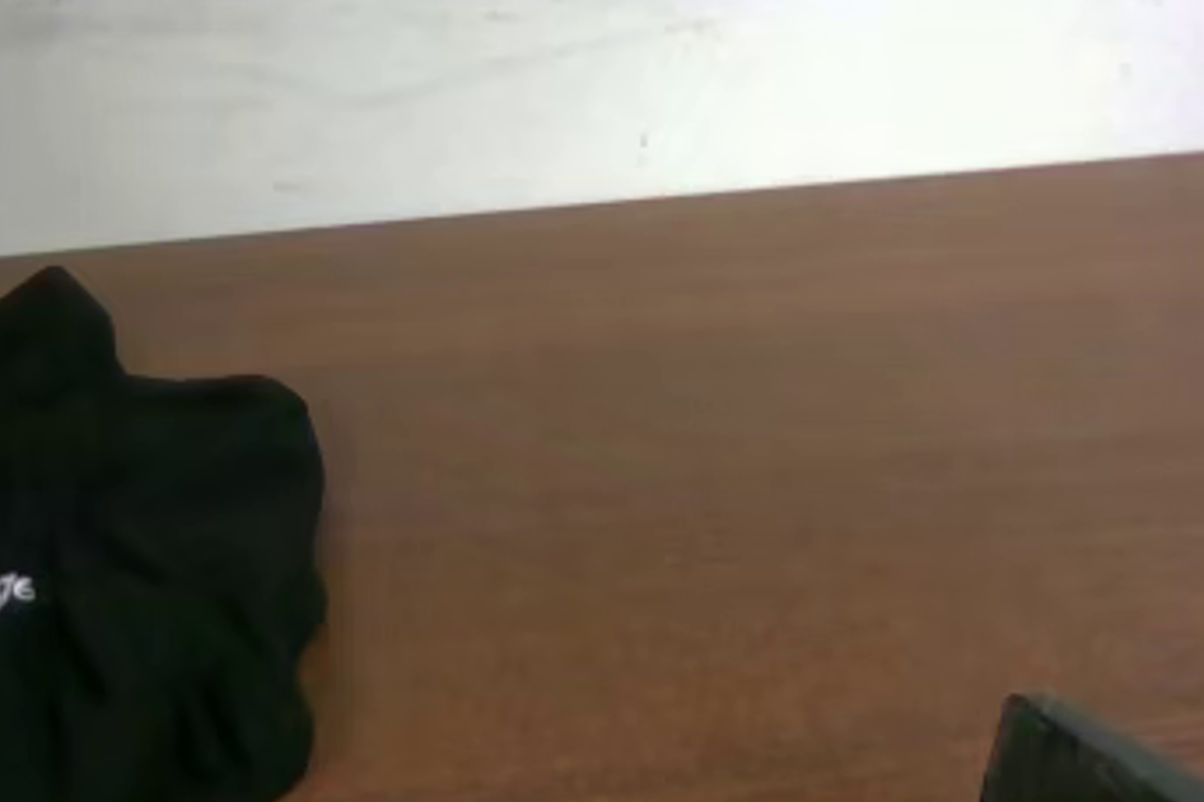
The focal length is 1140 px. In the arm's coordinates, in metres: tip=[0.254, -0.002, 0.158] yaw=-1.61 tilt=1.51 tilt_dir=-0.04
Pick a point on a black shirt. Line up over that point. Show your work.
Black shirt: pixel (106, 642)
Spot straight below the gripper: below the picture
Gap right in the picture ≈ -0.103 m
Gap up in the picture ≈ 0.171 m
Picture right, in the arm's axes = (cos(yaw), sin(yaw)) = (cos(-1.61), sin(-1.61)) = (-0.039, -0.999)
Picture up, in the arm's axes = (-sin(yaw), cos(yaw)) = (0.999, -0.039)
Move = gap right × picture right + gap up × picture up = -0.103 × (-0.039, -0.999) + 0.171 × (0.999, -0.039) = (0.175, 0.096) m
New position = tip + move = (0.254, -0.002) + (0.175, 0.096) = (0.429, 0.094) m
Length of the move = √(0.175² + 0.096²) = 0.200 m
Lined up before moving (within 0.02 m)? 0.200 ≥ 0.02, so no
